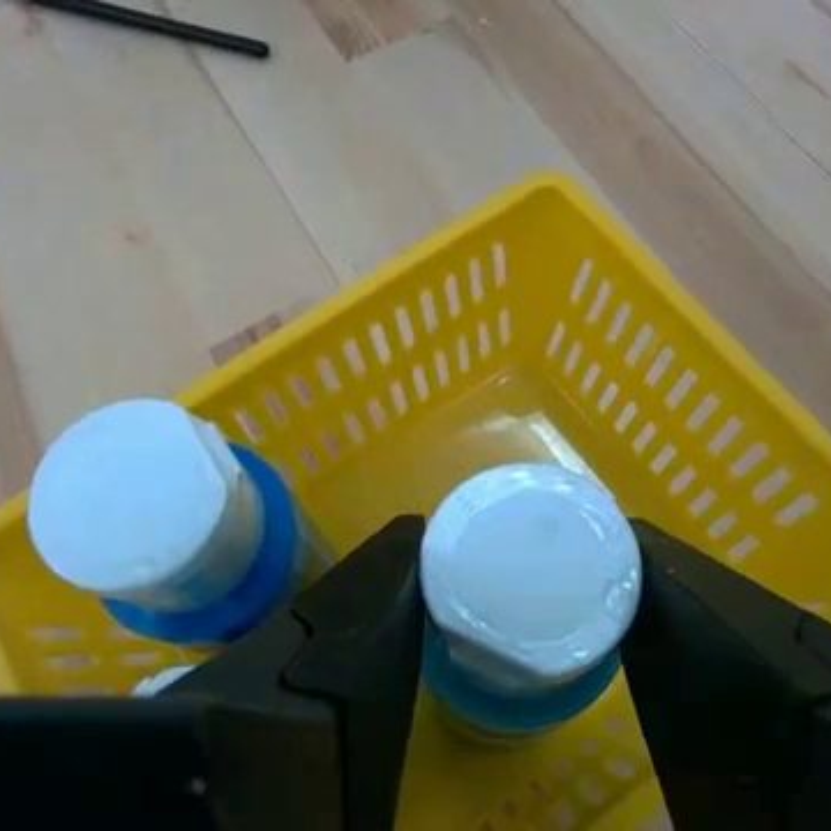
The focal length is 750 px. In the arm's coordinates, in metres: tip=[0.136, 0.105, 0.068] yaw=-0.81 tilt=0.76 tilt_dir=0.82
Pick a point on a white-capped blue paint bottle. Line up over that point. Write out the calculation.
White-capped blue paint bottle: pixel (525, 587)
Going straight down, the gripper lands at: (522, 545)
Gap right in the picture ~ -0.001 m
Gap up in the picture ~ -0.010 m
Picture right, in the arm's axes = (cos(yaw), sin(yaw)) = (cos(-0.81), sin(-0.81)) = (0.689, -0.724)
Picture up, in the arm's axes = (-sin(yaw), cos(yaw)) = (0.724, 0.689)
Move = gap right * picture right + gap up * picture up = -0.001 * (0.689, -0.724) + (-0.010) * (0.724, 0.689) = (-0.008, -0.006) m
Goal = tip + move = (0.136, 0.105) + (-0.008, -0.006) = (0.128, 0.099) m
Distance to move = sqrt((-0.008)**2 + (-0.006)**2) = 0.010 m
Already lined up (within 0.02 m)? 0.010 < 0.02, so yes
